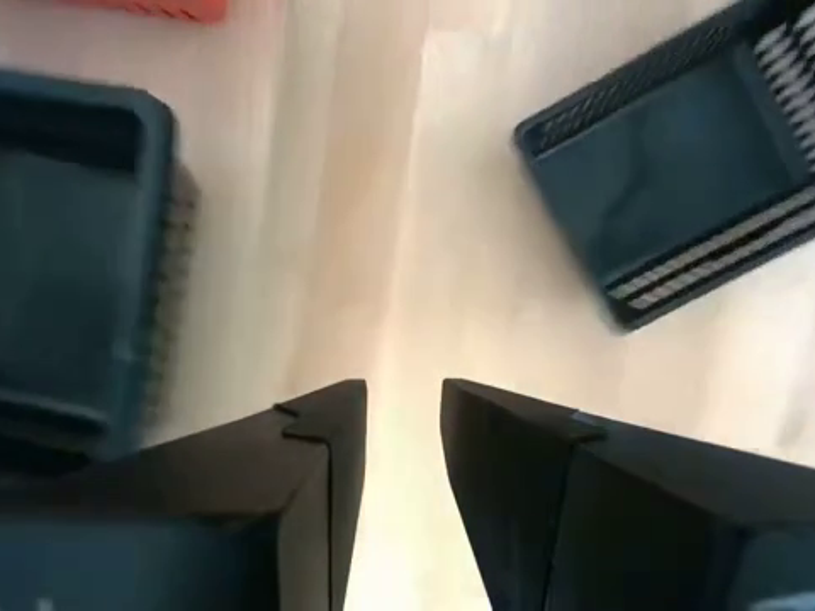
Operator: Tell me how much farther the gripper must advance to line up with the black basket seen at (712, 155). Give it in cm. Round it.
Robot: Estimated 20 centimeters.
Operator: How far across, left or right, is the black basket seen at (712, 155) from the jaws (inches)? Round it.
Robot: Probably 7 inches to the right.
